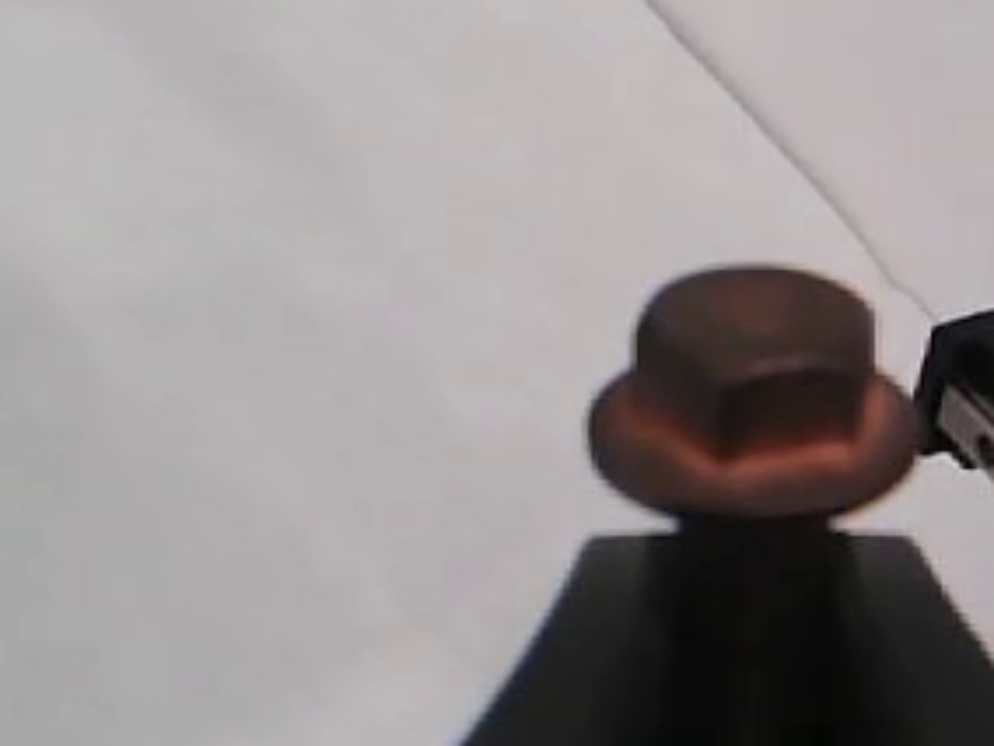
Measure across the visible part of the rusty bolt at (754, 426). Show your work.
Physical size ~ 1.5 cm
Edges: (754, 267), (754, 516)
Apparent size = 516 - 267 = 249 px
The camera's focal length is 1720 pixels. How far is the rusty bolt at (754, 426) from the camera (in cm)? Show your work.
Depth = focal length * physical size / apparent size = 1720 * 1.5 / 249 = 10.4 cm
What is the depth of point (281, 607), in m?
0.508
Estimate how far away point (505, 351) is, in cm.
63.8
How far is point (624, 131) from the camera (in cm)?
78.1
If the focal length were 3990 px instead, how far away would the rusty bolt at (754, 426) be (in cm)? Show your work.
Depth = focal length * physical size / apparent size = 3990 * 1.5 / 249 = 24.0 cm
